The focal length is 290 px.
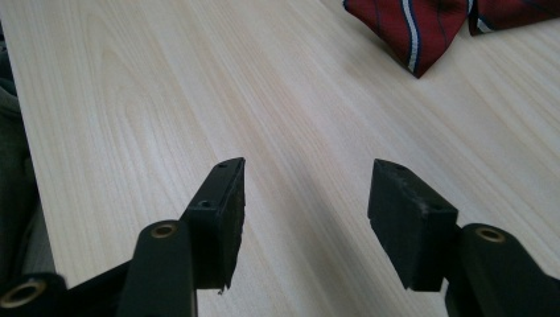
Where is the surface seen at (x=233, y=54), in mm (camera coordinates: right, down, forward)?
(-31, -69, 190)

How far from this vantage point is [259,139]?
0.551 feet

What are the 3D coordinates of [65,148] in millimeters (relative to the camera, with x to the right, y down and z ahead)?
(-138, -6, 183)

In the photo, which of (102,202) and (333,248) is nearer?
(333,248)

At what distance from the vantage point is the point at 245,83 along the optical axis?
0.595 feet

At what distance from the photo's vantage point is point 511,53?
166mm

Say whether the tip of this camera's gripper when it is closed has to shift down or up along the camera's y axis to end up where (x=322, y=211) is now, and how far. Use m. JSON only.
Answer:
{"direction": "down", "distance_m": 0.022}

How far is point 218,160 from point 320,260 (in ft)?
0.26

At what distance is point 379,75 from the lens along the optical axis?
0.17m

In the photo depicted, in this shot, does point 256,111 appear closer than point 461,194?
No

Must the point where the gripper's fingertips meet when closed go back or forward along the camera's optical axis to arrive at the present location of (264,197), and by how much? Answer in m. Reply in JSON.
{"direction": "forward", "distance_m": 0.044}

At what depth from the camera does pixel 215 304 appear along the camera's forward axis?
0.14 meters

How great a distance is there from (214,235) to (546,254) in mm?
153

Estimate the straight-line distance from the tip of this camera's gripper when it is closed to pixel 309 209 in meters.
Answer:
0.04

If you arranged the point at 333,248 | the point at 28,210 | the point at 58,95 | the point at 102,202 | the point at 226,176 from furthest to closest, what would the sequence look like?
the point at 28,210
the point at 58,95
the point at 102,202
the point at 333,248
the point at 226,176

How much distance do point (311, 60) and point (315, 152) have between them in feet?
0.20

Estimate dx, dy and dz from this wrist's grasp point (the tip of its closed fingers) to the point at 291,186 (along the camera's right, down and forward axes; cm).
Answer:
(-0.3, 0.9, 4.4)

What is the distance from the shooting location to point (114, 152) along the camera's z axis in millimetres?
178

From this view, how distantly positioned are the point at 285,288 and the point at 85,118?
16.7 cm

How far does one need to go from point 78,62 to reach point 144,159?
0.328 ft

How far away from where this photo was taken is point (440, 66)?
168 mm

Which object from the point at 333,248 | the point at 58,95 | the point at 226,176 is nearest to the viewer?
the point at 226,176

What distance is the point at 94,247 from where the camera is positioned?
0.523 feet

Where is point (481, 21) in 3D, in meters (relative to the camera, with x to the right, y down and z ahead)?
(0.117, -0.080, 0.166)

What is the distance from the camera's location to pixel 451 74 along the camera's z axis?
0.17 meters

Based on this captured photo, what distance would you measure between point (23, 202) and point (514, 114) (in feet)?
1.20
